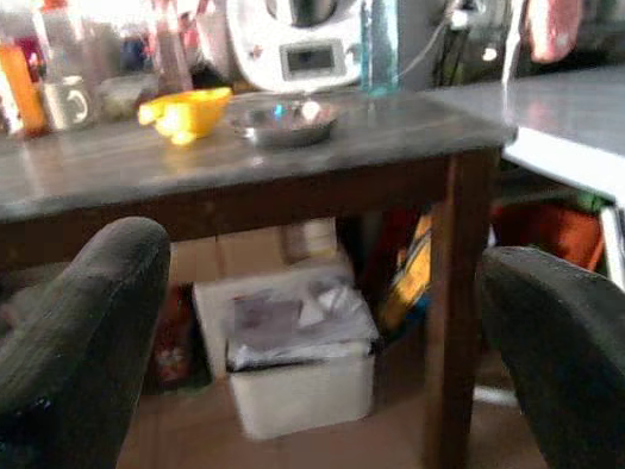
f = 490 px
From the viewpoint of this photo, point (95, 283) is three inches away.
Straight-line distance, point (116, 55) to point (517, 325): forty-six inches.
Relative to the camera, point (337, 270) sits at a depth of forty-five inches.
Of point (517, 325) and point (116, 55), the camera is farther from point (116, 55).
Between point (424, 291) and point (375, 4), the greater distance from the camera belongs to point (424, 291).
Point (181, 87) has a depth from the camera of forty inches.
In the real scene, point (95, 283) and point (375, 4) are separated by thirty-four inches, point to point.
